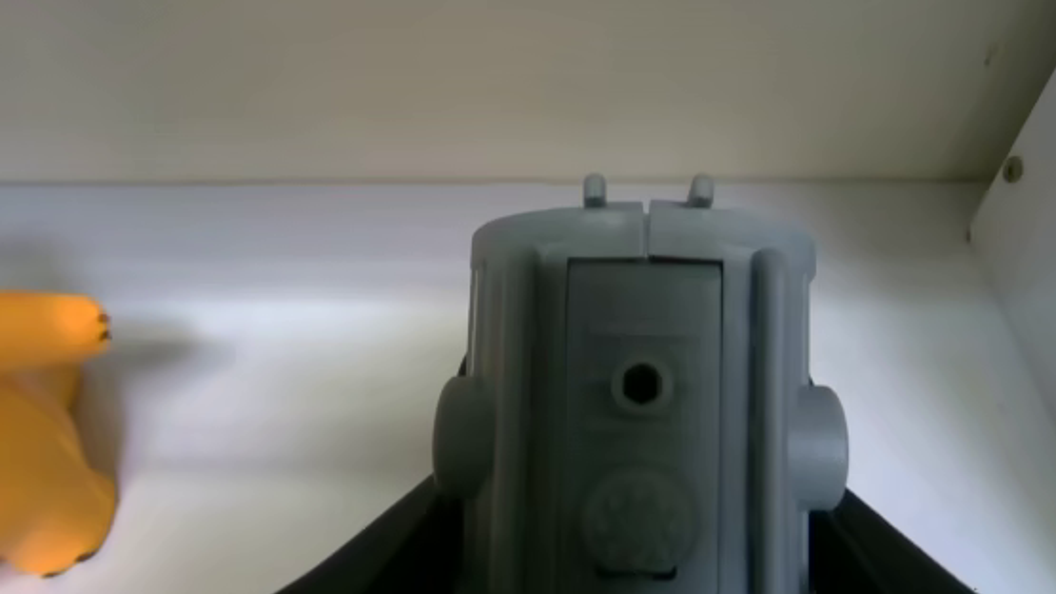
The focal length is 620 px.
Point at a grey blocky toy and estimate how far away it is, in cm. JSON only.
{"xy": [642, 438], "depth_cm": 7.6}
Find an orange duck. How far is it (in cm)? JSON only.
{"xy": [48, 438], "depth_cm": 14.2}
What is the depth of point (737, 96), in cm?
20.2
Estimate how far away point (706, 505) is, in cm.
7.5
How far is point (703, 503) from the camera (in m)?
0.075
